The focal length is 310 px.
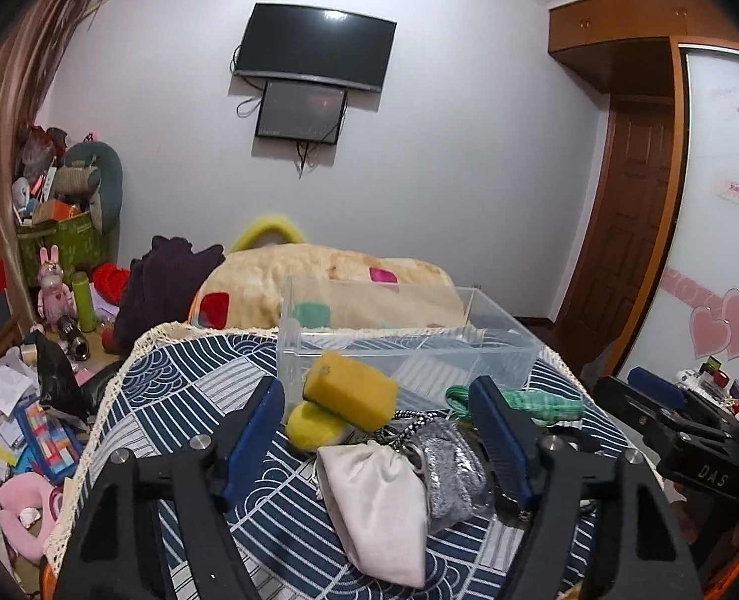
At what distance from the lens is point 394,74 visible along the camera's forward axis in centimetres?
126.6

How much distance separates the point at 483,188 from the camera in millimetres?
1654

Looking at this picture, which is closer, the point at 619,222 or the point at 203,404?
the point at 203,404

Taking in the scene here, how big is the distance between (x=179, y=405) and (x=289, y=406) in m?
0.113

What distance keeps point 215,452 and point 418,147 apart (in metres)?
1.670

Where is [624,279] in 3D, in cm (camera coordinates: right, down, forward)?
(170.2, -14.0, 152.1)

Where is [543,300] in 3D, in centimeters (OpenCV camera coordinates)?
(139.4, -0.1, 217.3)

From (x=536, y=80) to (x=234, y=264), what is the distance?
206.0cm

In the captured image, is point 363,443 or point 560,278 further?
point 560,278

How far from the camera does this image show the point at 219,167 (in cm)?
128.7

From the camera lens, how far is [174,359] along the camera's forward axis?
28.7 centimetres

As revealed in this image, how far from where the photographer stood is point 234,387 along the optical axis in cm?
27.2

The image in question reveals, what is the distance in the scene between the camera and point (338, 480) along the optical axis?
159mm

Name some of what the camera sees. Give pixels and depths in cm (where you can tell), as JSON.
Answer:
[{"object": "patterned bedcover", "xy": [188, 378], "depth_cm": 27.0}, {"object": "clear plastic bin", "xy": [407, 338]}]

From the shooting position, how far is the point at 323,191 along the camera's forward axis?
1475 mm

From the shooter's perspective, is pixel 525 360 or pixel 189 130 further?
pixel 189 130

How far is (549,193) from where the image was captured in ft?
5.792

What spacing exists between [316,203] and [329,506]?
1.488 metres
